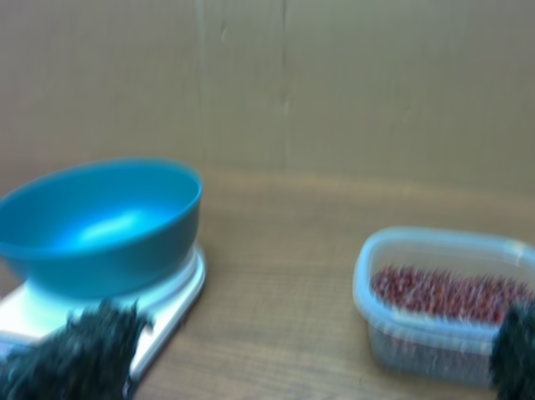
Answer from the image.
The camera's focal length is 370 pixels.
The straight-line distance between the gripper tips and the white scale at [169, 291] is 265 millimeters.
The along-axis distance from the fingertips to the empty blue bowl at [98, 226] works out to 260 millimeters.
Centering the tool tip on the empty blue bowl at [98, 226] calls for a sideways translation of 232 millimeters to the left.
